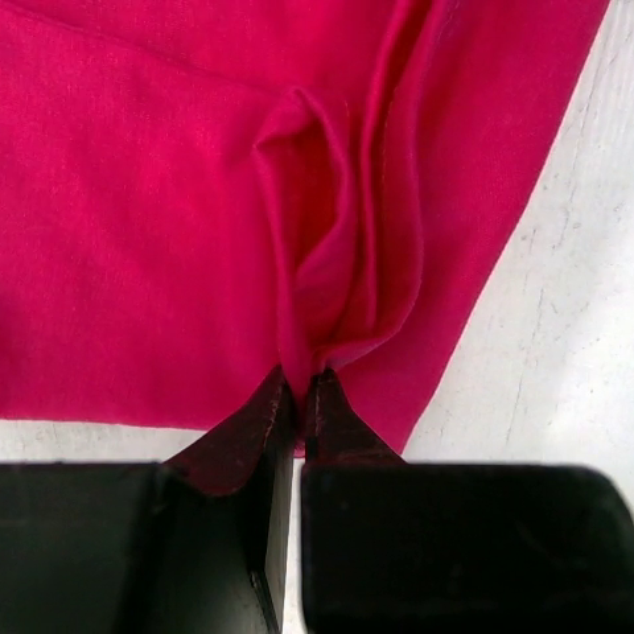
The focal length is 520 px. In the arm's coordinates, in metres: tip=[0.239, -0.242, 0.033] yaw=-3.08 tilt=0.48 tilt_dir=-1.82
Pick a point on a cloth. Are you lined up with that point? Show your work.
Cloth: at (177, 197)
Where the gripper would land: (298, 347)
Error right in the picture ≈ -0.033 m
Error up in the picture ≈ 0.049 m
Picture right, in the arm's axes = (cos(yaw), sin(yaw)) = (cos(-3.08), sin(-3.08)) = (-0.998, -0.062)
Picture up, in the arm's axes = (-sin(yaw), cos(yaw)) = (0.062, -0.998)
Move = error right × picture right + error up × picture up = -0.033 × (-0.998, -0.062) + 0.049 × (0.062, -0.998) = (0.036, -0.047) m
Target = tip + move = (0.239, -0.242) + (0.036, -0.047) = (0.275, -0.289) m
Distance to move = √(0.036² + (-0.047)²) = 0.059 m
Lined up (within 0.02 m)? 0.059 ≥ 0.02, so no
